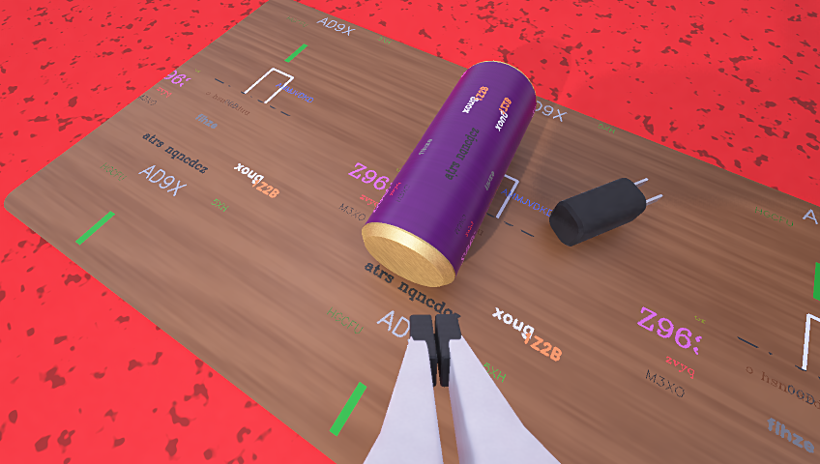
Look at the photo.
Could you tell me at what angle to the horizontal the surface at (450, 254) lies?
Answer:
approx. 52 degrees
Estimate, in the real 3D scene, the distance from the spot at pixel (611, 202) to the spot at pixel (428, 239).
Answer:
approx. 4.4in
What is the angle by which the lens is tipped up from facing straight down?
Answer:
approx. 27 degrees
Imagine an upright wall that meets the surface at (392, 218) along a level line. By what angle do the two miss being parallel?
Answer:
approx. 69 degrees
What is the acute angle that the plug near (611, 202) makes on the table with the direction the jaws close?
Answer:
approx. 21 degrees
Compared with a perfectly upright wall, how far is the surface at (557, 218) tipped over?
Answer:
approx. 0 degrees
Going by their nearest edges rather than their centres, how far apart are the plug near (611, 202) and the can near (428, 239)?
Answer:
approx. 1.4in
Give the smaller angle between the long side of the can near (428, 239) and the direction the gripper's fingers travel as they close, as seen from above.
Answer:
approx. 61 degrees
